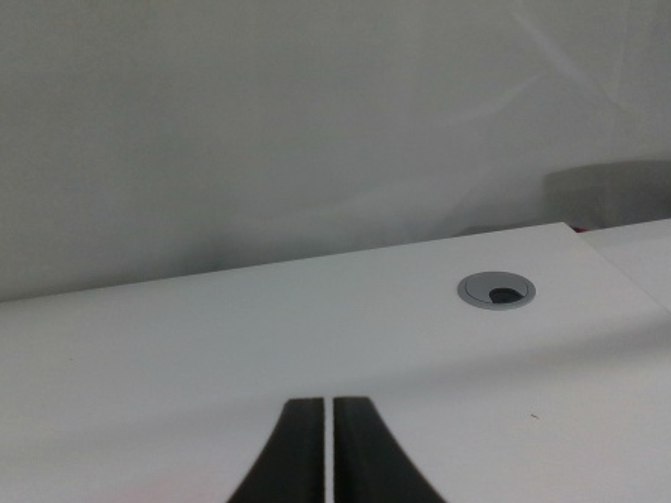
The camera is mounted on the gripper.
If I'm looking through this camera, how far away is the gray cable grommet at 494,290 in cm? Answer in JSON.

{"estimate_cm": 52.1}

